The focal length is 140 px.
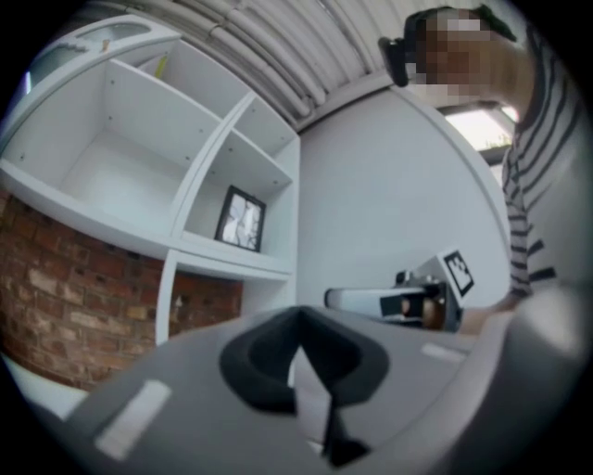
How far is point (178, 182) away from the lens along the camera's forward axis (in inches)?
14.14

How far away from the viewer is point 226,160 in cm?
37.5

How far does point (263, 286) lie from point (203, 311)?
25.3cm

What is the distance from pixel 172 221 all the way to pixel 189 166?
1.139 feet

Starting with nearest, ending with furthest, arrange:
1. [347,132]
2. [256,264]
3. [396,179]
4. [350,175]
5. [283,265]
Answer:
[256,264] → [283,265] → [396,179] → [350,175] → [347,132]

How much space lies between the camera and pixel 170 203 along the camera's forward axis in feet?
1.096

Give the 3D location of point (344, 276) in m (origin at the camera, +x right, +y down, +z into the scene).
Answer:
(0.211, 0.178, 0.600)

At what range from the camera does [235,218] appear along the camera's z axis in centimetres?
30.2

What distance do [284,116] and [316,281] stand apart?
1.411 meters

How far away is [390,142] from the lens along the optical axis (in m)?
0.643

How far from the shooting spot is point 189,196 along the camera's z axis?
19.9cm

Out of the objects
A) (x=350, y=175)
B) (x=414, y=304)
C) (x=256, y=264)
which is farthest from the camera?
(x=350, y=175)

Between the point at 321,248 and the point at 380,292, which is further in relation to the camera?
the point at 321,248

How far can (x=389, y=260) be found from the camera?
19.86 inches

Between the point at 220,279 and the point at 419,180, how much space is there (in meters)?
0.963

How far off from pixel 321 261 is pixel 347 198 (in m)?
0.366

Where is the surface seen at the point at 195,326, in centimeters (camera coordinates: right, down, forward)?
(-34.9, 30.2, 36.6)

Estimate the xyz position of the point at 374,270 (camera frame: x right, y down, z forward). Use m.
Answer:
(0.321, 0.137, 0.529)

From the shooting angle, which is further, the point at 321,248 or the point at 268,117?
the point at 321,248

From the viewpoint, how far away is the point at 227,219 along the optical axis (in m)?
0.286

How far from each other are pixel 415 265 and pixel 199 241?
0.664 m

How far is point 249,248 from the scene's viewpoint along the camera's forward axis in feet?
1.031

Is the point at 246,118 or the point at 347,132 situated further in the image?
the point at 347,132
